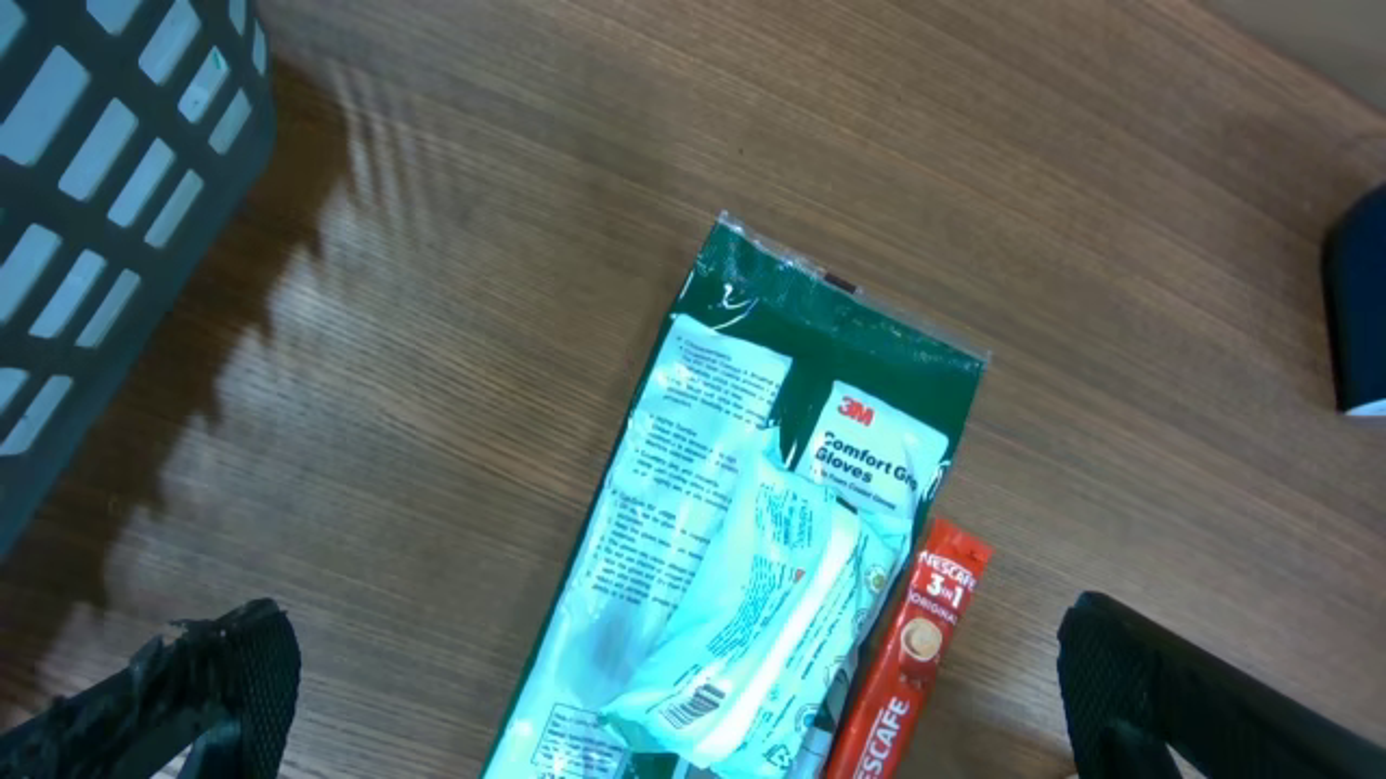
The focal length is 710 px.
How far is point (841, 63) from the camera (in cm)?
33.6
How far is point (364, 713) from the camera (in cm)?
26.0
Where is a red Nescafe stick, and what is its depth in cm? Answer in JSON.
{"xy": [873, 734], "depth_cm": 28.4}
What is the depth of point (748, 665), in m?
0.243
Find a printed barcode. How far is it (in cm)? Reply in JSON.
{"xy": [681, 715], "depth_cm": 24.1}
